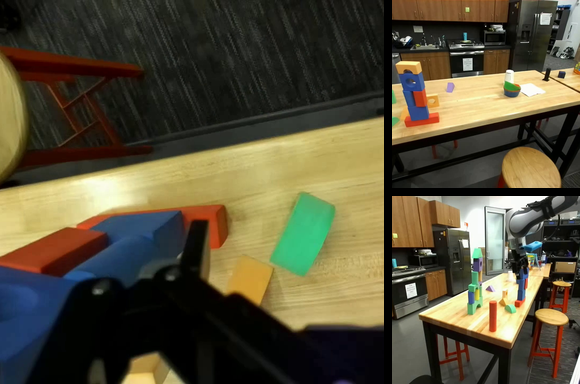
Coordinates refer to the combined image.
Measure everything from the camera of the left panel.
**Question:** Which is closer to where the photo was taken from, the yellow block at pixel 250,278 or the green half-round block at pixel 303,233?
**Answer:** the green half-round block

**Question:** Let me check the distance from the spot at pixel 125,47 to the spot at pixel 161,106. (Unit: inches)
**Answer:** 9.2 in

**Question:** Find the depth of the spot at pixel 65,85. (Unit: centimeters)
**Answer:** 143.6 cm

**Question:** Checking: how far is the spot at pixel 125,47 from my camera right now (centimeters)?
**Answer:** 140.8 cm

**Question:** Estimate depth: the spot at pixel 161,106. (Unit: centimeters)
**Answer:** 142.0 cm

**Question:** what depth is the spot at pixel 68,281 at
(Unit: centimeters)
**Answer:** 24.1 cm

